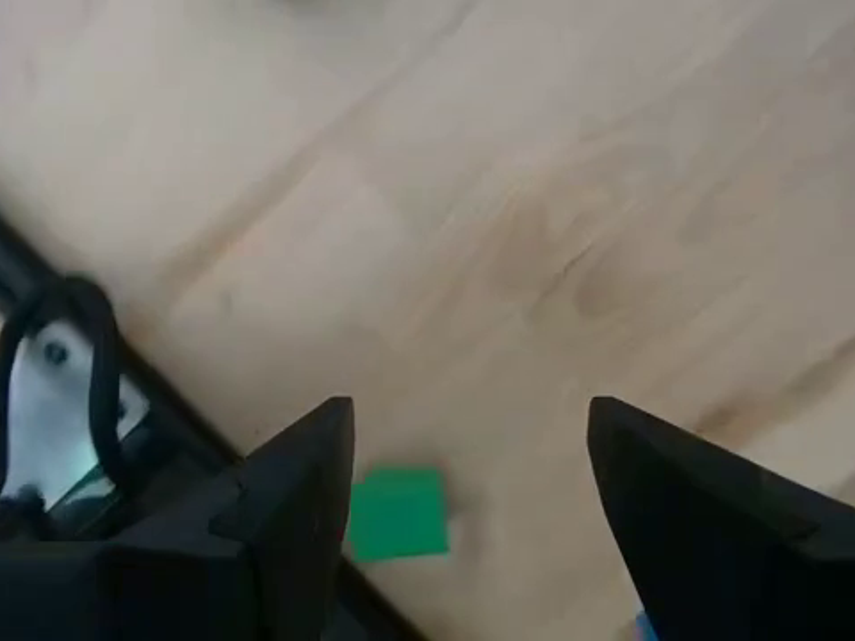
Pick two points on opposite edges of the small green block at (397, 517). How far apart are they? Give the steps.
Physical span ≈ 3.5 cm
Endpoints: (394, 467), (400, 558)
Span in the image = √((400 − 394)² + (558 − 467)²) = 91 px
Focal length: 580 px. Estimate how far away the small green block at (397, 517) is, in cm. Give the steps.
Depth = focal length × physical span / span in the image = 580 × 3.5 / 91 = 22.3 cm
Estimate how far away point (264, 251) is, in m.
0.22
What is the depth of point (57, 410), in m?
0.22
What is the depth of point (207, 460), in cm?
22.0
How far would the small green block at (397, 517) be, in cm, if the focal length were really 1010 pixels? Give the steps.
Depth = focal length × physical span / span in the image = 1010 × 3.5 / 91 = 38.8 cm
